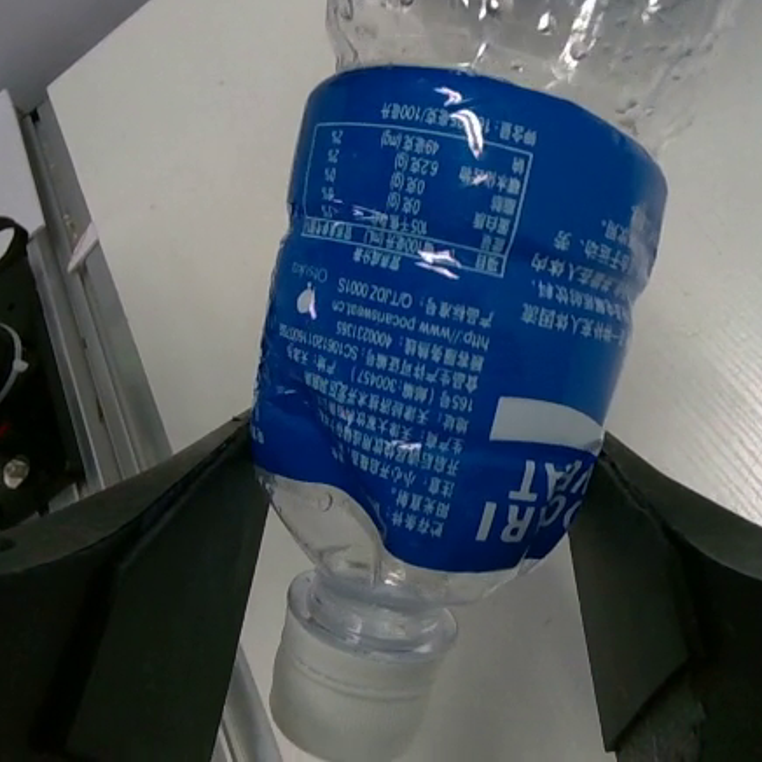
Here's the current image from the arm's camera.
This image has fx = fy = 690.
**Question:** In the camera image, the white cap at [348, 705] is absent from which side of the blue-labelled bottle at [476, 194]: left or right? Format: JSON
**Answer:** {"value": "right"}

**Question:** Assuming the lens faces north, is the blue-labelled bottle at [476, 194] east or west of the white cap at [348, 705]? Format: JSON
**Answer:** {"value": "east"}

